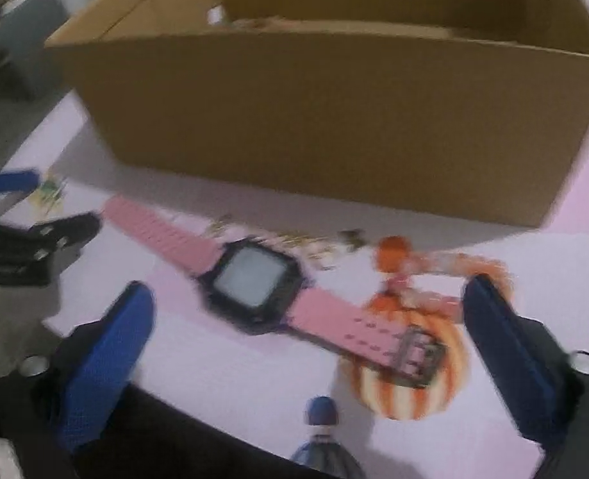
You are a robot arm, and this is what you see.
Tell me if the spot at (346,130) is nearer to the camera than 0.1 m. nope
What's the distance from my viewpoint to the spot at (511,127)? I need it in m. 0.140 m
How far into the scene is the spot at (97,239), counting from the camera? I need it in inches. 9.7 in
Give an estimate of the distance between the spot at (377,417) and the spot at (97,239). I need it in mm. 205 mm
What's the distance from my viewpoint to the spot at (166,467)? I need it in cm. 16.7 cm
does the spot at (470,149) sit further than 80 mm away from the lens yep
